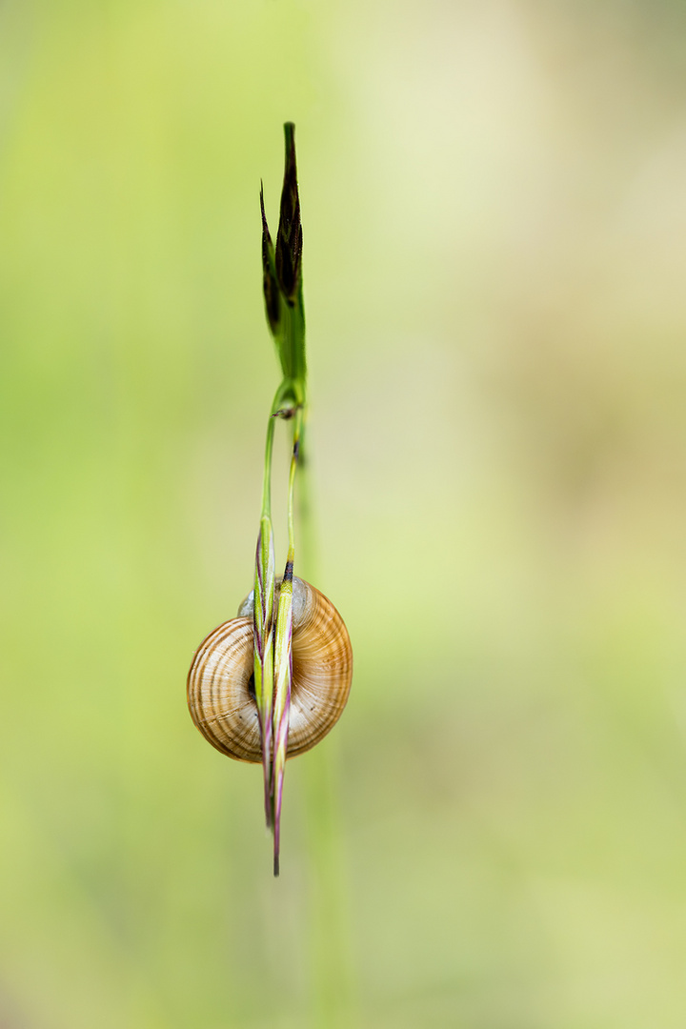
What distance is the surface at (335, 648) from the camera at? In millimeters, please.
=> The camera is 64 millimeters from the surface at (335, 648).
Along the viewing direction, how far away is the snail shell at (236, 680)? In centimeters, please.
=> Estimated at 6.2 centimeters.
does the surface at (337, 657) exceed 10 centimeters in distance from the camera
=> No.
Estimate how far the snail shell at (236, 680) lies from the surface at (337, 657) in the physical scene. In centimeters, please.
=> My estimate is 0.8 centimeters.
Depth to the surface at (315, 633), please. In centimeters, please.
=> 6.4 centimeters, roughly.
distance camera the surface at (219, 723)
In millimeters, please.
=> It's about 61 millimeters away.
